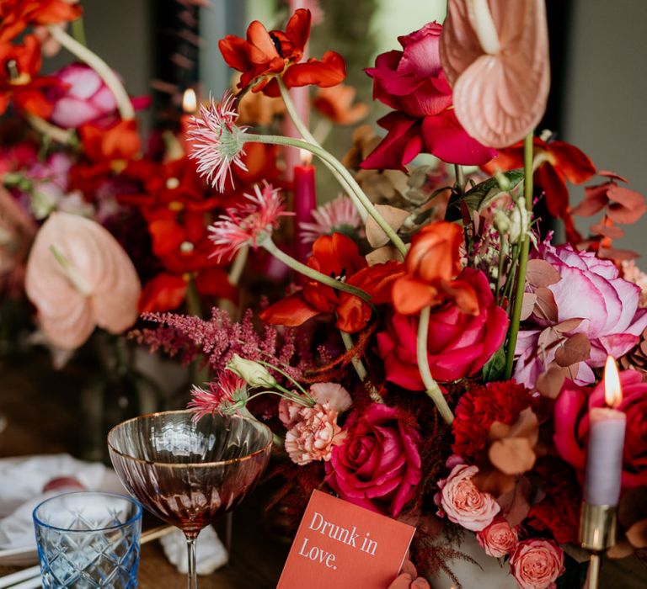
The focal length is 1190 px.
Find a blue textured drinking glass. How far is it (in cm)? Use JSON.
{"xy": [88, 540], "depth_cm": 93.1}
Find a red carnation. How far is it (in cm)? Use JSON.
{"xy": [486, 414], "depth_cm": 82.8}
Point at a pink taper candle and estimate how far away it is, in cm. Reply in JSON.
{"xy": [606, 443], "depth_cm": 73.6}
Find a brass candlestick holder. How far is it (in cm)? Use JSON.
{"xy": [596, 536], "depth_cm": 75.5}
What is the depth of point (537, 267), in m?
0.875
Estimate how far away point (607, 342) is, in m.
0.893
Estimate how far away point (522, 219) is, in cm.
79.5
